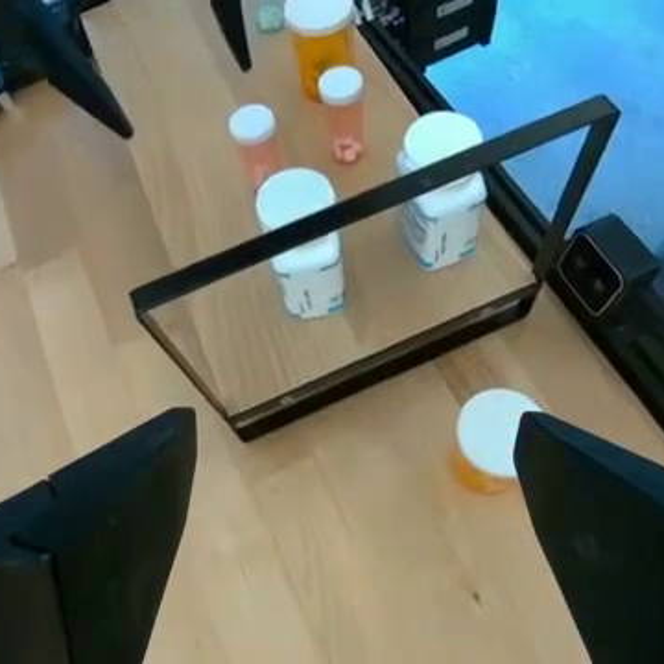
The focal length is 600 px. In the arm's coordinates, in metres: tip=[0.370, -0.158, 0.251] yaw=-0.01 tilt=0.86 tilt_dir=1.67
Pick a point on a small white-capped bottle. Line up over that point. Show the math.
Small white-capped bottle: at (296, 192)
Going straight down, the gripper lands at: (384, 594)
Error right in the image ≈ -0.030 m
Error up in the image ≈ 0.171 m
Image right, in the arm's axes = (cos(yaw), sin(yaw)) = (cos(-0.01), sin(-0.01)) = (1.000, -0.010)
Image up, in the arm's axes = (-sin(yaw), cos(yaw)) = (0.010, 1.000)
Move = error right * image right + error up * image up = -0.030 * (1.000, -0.010) + 0.171 * (0.010, 1.000) = (-0.028, 0.171) m
Target = tip + move = (0.370, -0.158) + (-0.028, 0.171) = (0.342, 0.013) m
Length of the move = sqrt((-0.028)^2 + 0.171^2) = 0.173 m
Lined up before moving (within 0.02 m)? 0.173 >= 0.02, so no
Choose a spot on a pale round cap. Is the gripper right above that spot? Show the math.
Pale round cap: at (493, 408)
Going straight down, the gripper lands at: (384, 594)
Error right in the image ≈ 0.061 m
Error up in the image ≈ 0.079 m
Image right, in the arm's axes = (cos(yaw), sin(yaw)) = (cos(-0.01), sin(-0.01)) = (1.000, -0.010)
Image up, in the arm's axes = (-sin(yaw), cos(yaw)) = (0.010, 1.000)
Move = error right * image right + error up * image up = 0.061 * (1.000, -0.010) + 0.079 * (0.010, 1.000) = (0.062, 0.078) m
Target = tip + move = (0.370, -0.158) + (0.062, 0.078) = (0.432, -0.080) m
Length of the move = sqrt(0.062^2 + 0.078^2) = 0.100 m
Lined up (within 0.02 m)? 0.100 >= 0.02, so no
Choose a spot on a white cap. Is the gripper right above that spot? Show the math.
White cap: at (251, 120)
Going straight down, the gripper lands at: (384, 594)
Error right in the image ≈ -0.058 m
Error up in the image ≈ 0.245 m
Image right, in the arm's axes = (cos(yaw), sin(yaw)) = (cos(-0.01), sin(-0.01)) = (1.000, -0.010)
Image up, in the arm's axes = (-sin(yaw), cos(yaw)) = (0.010, 1.000)
Move = error right * image right + error up * image up = -0.058 * (1.000, -0.010) + 0.245 * (0.010, 1.000) = (-0.056, 0.246) m
Target = tip + move = (0.370, -0.158) + (-0.056, 0.246) = (0.314, 0.088) m
Length of the move = sqrt((-0.056)^2 + 0.246^2) = 0.252 m
Lined up (within 0.02 m)? 0.252 >= 0.02, so no
